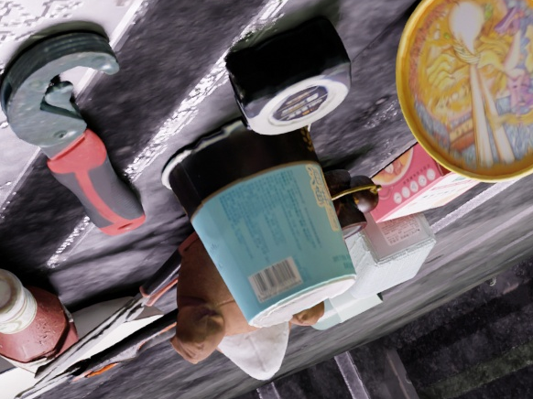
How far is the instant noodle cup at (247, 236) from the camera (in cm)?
57.2
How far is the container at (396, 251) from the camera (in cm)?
93.9
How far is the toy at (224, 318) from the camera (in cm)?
70.0
